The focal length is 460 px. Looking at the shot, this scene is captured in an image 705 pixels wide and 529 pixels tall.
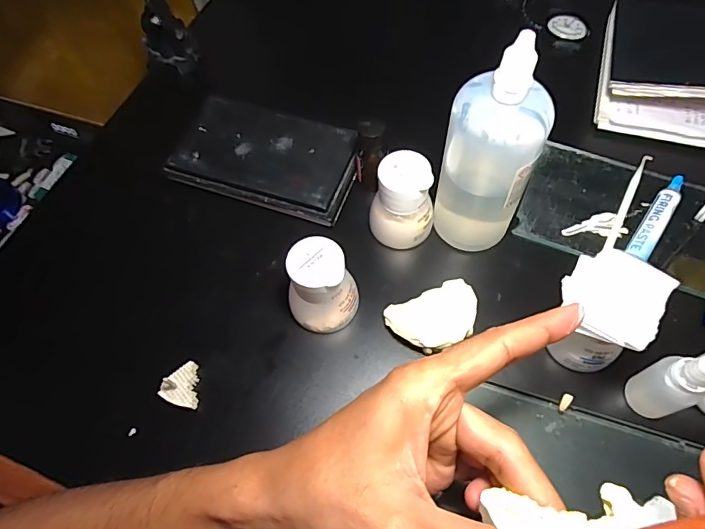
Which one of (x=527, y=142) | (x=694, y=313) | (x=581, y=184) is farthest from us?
(x=581, y=184)

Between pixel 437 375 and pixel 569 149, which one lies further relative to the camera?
pixel 569 149

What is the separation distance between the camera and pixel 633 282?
27.2cm

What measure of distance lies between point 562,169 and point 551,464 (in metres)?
0.245

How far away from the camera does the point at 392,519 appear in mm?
162

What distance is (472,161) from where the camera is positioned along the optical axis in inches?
11.90

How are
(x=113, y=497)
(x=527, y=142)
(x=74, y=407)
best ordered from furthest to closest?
(x=74, y=407)
(x=527, y=142)
(x=113, y=497)

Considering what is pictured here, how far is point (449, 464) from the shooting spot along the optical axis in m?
0.215

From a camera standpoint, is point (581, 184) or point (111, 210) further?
point (111, 210)

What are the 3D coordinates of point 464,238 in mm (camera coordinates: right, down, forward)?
(90, -19, 371)

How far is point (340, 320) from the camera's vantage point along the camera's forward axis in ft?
1.091

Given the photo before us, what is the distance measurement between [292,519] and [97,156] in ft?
1.353

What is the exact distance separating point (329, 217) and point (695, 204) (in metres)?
0.292

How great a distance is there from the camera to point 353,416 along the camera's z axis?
0.630 feet

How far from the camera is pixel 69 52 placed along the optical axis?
565 mm

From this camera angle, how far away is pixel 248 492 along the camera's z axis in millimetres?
191

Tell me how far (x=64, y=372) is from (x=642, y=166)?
0.612 meters

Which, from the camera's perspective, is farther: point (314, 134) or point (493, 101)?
point (314, 134)

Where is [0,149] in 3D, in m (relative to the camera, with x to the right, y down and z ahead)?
(-0.482, -0.153, 0.675)

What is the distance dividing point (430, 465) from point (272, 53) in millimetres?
477

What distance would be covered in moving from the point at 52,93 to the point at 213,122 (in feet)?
1.364

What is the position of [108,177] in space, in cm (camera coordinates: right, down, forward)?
(-24.1, -8.3, 48.0)

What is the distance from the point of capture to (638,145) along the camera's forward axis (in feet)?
1.318
